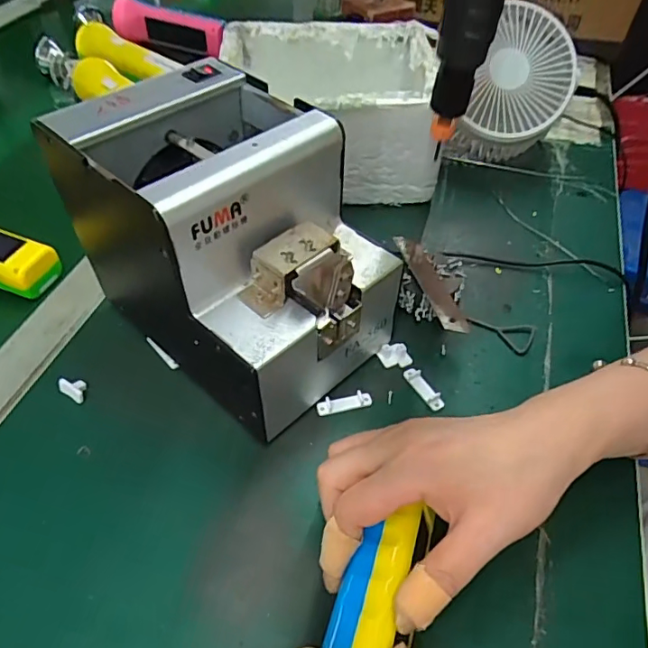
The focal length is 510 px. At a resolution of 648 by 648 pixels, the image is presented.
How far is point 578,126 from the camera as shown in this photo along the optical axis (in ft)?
1.913

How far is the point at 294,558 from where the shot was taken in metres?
0.273

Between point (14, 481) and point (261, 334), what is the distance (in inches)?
6.82

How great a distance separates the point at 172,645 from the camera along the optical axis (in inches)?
9.52

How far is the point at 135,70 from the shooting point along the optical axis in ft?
2.036

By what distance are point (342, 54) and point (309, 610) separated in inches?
19.58

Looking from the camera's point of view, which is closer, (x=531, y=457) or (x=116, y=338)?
(x=531, y=457)

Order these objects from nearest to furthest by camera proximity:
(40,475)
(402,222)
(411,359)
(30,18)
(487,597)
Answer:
(487,597), (40,475), (411,359), (402,222), (30,18)

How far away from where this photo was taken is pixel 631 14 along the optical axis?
66.8 cm

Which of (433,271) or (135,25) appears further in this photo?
(135,25)

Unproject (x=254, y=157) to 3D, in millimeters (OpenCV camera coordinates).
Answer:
(-35, -82, 270)

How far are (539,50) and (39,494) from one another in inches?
21.60

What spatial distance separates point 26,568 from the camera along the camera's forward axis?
10.44 inches

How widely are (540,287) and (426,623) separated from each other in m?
0.297

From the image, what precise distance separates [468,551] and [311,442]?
0.130 m

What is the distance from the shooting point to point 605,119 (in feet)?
1.961

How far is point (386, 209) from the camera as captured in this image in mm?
500

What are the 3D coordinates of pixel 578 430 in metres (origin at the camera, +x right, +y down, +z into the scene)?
(0.125, 0.054, 0.244)

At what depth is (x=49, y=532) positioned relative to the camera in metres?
0.278

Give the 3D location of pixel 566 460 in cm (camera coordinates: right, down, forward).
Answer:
(11.7, 6.7, 23.8)

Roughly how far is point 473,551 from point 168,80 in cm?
30.9

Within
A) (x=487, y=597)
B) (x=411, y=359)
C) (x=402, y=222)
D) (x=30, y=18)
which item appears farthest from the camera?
(x=30, y=18)
